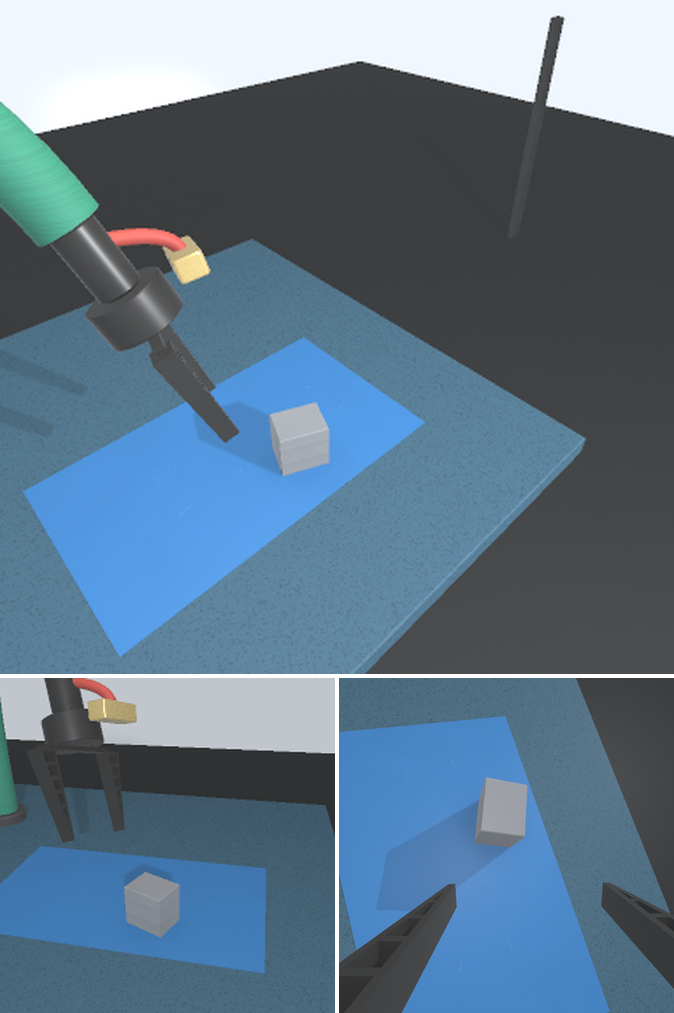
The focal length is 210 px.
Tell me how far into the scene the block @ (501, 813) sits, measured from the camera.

21.0cm.

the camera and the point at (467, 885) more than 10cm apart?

Yes.

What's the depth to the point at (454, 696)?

29.3cm.

